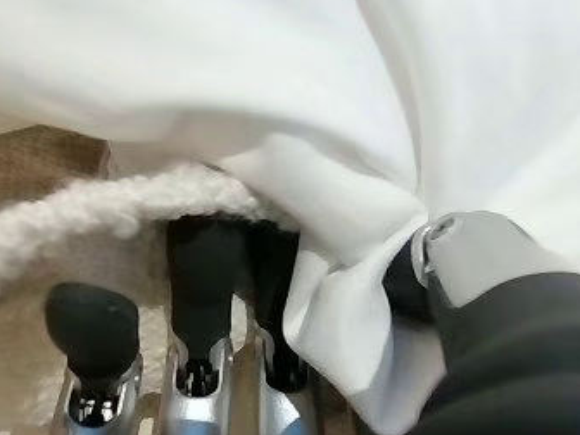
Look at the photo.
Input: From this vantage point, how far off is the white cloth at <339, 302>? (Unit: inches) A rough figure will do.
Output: 4 in
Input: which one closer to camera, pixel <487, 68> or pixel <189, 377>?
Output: pixel <189, 377>
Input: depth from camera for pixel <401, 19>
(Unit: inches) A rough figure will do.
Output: 5 in
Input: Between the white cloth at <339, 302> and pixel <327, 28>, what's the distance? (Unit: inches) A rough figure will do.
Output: 2 in
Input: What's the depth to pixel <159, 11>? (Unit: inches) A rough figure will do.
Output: 4 in
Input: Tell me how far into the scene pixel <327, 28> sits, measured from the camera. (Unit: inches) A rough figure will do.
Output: 4 in
